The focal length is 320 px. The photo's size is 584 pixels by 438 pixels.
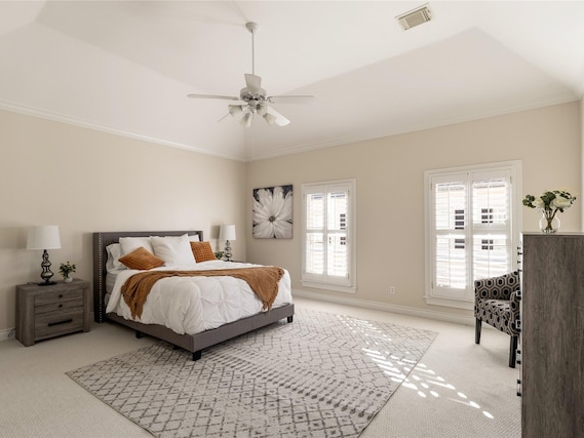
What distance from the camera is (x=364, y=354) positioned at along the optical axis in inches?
131

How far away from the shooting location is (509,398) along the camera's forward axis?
247 cm

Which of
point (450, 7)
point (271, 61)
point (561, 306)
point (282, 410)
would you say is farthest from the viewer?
point (271, 61)

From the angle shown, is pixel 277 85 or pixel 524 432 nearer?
pixel 524 432

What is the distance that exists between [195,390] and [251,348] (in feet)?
3.08

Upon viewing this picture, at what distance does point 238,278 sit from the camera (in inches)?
146

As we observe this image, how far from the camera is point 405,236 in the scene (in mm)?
4742

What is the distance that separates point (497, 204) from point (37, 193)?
5.71 metres

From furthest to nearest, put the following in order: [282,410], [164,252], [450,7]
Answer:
[164,252]
[450,7]
[282,410]

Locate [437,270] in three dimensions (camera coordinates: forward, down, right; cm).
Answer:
(446, 71, 201)

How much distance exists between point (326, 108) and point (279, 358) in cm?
355

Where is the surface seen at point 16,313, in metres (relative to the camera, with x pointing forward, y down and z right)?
(3.82, 1.11, -3.23)

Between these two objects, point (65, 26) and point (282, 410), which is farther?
point (65, 26)

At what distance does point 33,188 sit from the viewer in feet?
13.1

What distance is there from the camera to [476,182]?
4156 mm

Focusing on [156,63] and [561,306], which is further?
[156,63]

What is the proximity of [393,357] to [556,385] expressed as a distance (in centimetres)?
200

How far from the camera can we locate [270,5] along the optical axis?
2948mm

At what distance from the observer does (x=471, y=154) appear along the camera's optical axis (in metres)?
4.24

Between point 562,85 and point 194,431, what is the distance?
4.83 m

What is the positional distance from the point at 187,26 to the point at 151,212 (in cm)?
295

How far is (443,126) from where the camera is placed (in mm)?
4459

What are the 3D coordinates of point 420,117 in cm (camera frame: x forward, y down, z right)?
(456, -143, 181)
